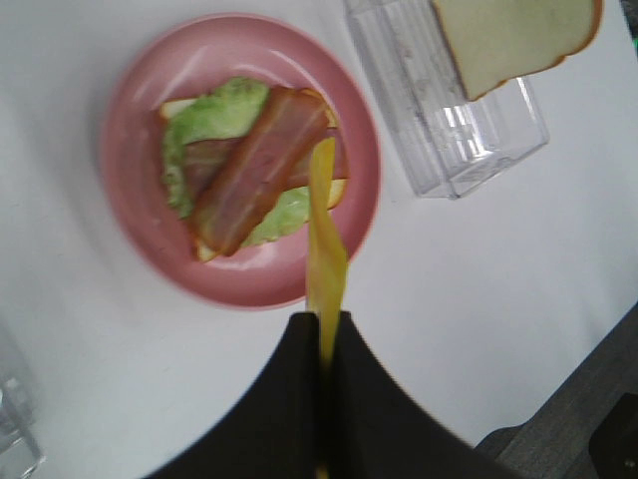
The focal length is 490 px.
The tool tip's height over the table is 24.1 centimetres.
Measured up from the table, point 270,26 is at 2.9 centimetres.
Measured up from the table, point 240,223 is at 3.6 centimetres.
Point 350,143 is 1.5 centimetres above the table.
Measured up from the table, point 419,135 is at 4.0 centimetres.
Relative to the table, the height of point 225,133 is 3.0 centimetres.
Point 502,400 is 0.0 centimetres above the table.
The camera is 35.0 centimetres above the table.
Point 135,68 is 2.4 centimetres above the table.
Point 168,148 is 2.8 centimetres above the table.
